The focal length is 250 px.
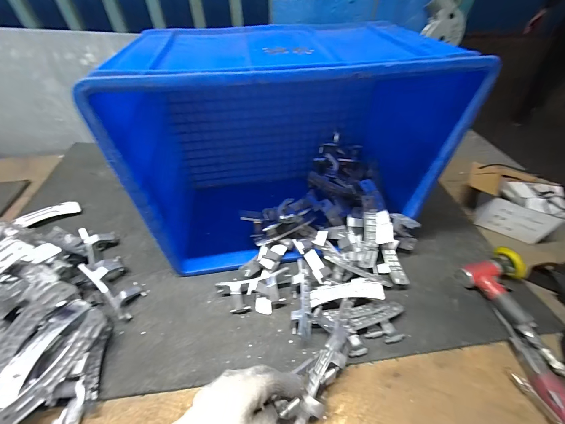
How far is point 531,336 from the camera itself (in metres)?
0.436

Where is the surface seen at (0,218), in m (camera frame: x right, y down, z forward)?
(-0.739, 0.016, 0.650)

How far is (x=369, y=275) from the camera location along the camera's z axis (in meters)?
0.529

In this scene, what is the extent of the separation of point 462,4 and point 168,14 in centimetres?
91.8

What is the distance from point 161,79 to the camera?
26.8cm

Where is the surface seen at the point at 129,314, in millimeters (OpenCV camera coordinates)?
(-302, 203, 490)

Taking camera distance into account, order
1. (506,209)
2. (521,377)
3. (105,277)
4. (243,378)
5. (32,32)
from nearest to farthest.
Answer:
(243,378)
(521,377)
(105,277)
(506,209)
(32,32)

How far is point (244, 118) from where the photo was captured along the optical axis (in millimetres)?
613

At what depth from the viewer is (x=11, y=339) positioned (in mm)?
364

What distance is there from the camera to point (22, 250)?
0.410m

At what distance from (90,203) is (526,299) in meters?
1.097

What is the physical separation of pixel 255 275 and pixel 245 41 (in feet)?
1.446

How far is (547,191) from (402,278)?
432 millimetres

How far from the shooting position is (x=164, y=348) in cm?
45.4

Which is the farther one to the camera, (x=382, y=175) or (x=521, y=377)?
(x=382, y=175)

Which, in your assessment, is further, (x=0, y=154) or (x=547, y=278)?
(x=0, y=154)

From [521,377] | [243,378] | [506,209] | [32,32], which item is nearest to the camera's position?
[243,378]

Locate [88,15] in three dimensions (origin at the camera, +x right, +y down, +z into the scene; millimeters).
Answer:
(-538, -545, 688)

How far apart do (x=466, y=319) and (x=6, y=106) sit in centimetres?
133.5

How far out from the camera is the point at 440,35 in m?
0.826

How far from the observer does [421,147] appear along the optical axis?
1.638ft

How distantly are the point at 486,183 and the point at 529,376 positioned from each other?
1.402 feet

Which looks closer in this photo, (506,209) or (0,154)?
(506,209)
